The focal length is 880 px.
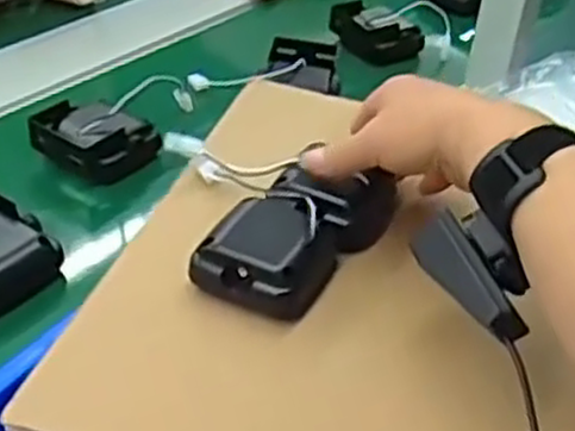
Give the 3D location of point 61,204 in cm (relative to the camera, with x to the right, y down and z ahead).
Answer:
(-17.5, -0.9, 68.8)

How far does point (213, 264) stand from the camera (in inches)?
18.69

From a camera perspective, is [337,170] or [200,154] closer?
[337,170]

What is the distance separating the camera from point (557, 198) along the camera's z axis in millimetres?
378

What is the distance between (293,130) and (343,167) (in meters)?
0.088

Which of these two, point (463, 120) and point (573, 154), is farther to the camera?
point (463, 120)

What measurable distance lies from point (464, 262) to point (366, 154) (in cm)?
9.8

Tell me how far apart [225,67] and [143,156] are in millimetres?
249

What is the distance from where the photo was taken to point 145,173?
0.686 meters

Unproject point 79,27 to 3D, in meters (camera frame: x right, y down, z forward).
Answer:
(-0.203, -0.183, 0.868)

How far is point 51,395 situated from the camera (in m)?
0.420

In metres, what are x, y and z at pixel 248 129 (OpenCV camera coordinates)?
(-0.026, -0.058, 0.597)

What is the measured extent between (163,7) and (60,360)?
1.764ft

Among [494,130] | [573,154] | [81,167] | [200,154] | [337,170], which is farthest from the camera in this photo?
[81,167]

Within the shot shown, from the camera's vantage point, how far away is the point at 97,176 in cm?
65.2

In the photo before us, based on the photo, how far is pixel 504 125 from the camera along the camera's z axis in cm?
42.5

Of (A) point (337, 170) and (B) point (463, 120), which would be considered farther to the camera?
(A) point (337, 170)

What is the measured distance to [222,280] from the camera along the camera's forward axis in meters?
0.471

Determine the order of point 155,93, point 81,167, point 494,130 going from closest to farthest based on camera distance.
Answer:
point 494,130 < point 81,167 < point 155,93

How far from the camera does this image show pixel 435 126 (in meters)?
0.453

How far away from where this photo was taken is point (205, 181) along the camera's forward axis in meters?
0.564

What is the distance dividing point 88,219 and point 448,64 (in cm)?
40.4

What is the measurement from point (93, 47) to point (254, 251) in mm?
453
